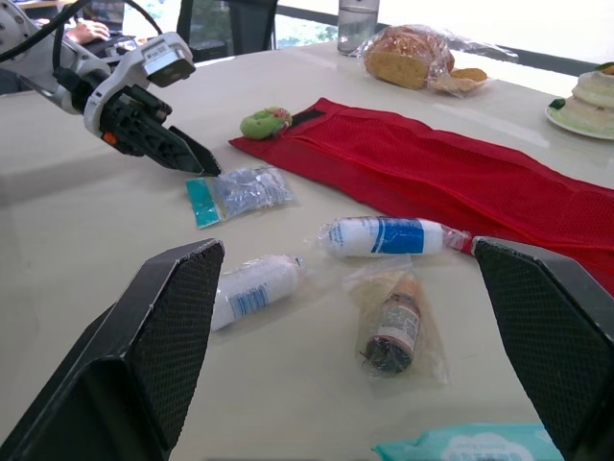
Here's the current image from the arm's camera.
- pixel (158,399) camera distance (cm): 6.4
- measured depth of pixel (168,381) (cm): 6.7
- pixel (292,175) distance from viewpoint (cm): 40.3
